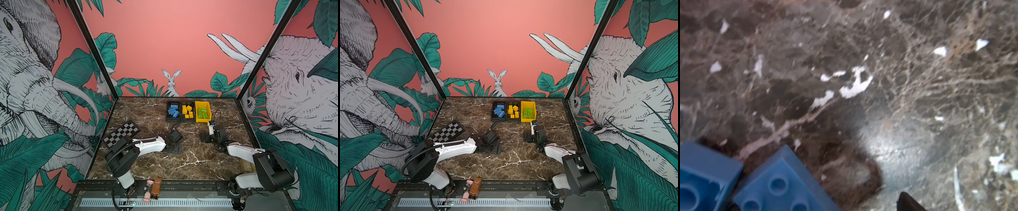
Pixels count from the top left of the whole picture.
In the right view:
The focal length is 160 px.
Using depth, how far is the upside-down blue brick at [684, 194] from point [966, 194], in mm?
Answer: As the crow flies, the upside-down blue brick at [684, 194] to point [966, 194] is 177mm.
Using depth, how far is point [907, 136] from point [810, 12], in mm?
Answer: As the crow flies, point [907, 136] to point [810, 12] is 93mm.
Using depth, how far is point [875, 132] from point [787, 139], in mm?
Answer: As the crow flies, point [875, 132] to point [787, 139] is 56mm.
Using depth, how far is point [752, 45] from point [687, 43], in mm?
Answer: As the crow flies, point [752, 45] to point [687, 43] is 33mm.
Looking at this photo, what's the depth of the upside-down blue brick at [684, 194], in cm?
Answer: The estimated depth of the upside-down blue brick at [684, 194] from the camera is 6.1cm.
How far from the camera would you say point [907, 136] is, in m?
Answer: Point [907, 136] has a depth from the camera of 0.111m.
